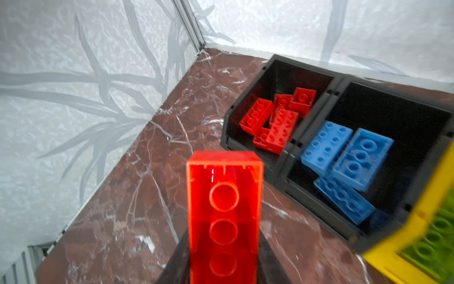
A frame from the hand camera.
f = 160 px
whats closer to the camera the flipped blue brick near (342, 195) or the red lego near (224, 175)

The red lego is nearer.

